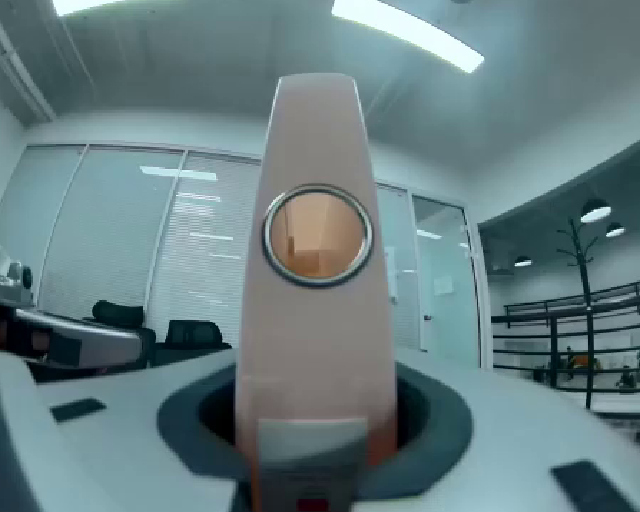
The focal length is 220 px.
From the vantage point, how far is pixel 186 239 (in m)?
1.471

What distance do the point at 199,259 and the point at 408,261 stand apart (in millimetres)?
1794

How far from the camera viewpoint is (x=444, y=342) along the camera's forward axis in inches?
77.00

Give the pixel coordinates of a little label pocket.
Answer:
[304, 459]

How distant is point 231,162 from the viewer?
1.707 metres

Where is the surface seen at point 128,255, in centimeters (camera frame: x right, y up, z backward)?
(-143.7, -2.5, -130.4)

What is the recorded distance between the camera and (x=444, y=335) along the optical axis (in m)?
1.973

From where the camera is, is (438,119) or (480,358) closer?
(480,358)

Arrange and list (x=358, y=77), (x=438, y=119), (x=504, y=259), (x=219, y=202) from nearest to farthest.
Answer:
(x=219, y=202) → (x=358, y=77) → (x=438, y=119) → (x=504, y=259)

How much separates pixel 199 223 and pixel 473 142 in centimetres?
344.7

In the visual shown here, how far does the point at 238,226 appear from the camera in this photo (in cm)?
161.1

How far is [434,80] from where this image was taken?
1.890m

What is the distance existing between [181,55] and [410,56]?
2.449 metres

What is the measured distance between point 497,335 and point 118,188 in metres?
4.264

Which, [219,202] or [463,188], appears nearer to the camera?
[219,202]

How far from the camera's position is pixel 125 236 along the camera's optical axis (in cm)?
132.2

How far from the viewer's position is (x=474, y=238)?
2344 mm

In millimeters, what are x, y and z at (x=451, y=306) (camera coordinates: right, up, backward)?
(1380, -554, -2074)
